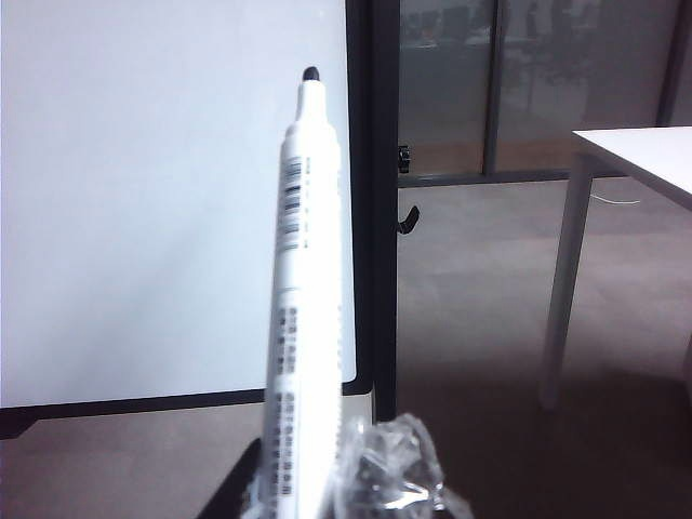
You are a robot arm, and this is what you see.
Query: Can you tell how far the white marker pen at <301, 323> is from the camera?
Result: It's roughly 9.7 cm from the lens.
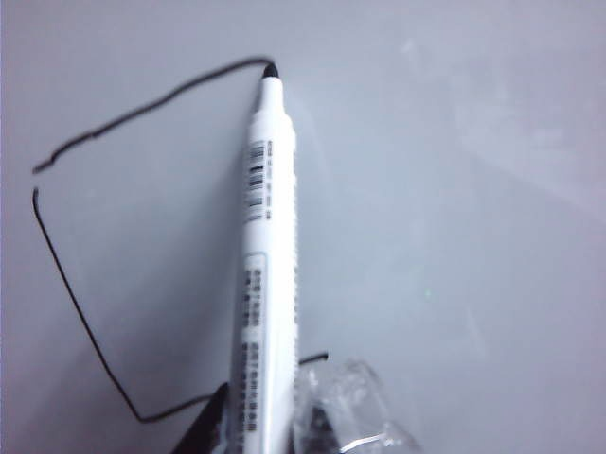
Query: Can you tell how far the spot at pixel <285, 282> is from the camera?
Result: It's roughly 10.0 cm from the lens.
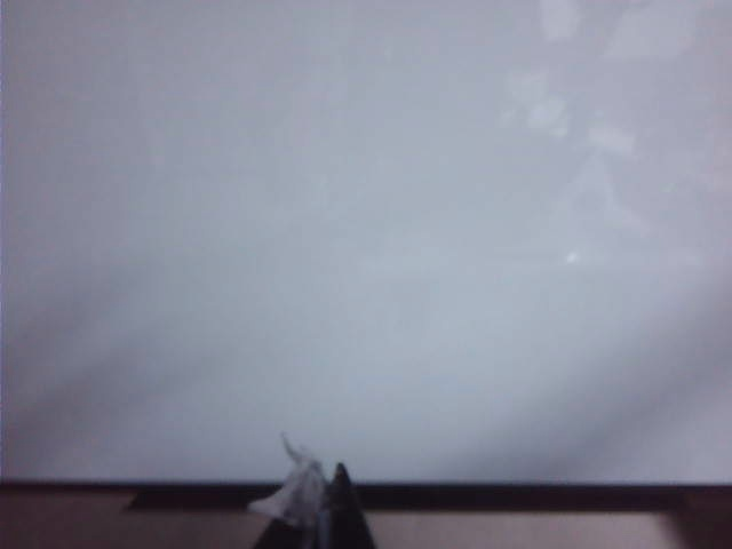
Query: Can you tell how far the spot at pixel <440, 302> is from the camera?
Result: It's roughly 49.2 cm from the lens.
